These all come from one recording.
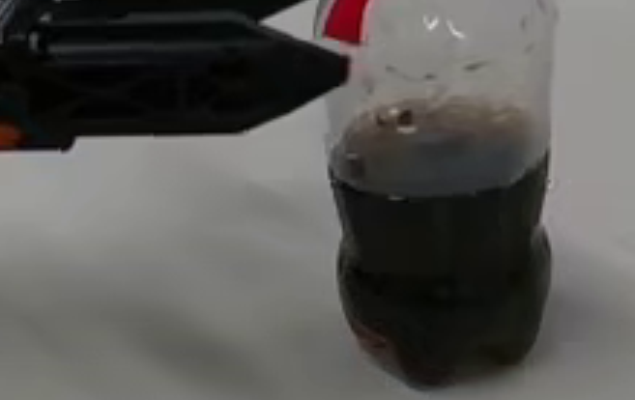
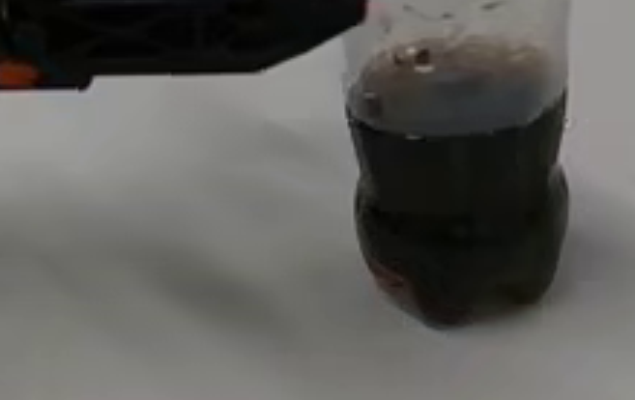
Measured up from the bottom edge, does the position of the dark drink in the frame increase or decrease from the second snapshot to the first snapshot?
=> decrease
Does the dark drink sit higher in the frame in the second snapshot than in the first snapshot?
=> yes
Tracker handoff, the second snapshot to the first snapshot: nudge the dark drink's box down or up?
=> down
